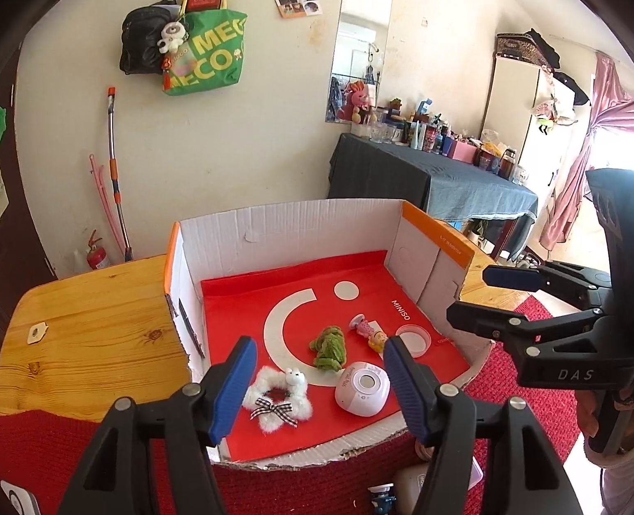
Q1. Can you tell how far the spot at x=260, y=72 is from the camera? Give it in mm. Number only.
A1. 906

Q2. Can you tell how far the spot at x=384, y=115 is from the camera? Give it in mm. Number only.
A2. 1161

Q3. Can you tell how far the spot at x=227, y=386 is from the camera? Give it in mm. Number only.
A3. 77

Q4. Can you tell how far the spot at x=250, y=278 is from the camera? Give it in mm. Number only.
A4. 293

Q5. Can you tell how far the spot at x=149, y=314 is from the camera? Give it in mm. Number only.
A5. 263

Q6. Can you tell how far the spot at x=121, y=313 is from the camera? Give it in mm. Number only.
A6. 256

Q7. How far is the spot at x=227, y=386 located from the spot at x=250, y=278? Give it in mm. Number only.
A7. 222

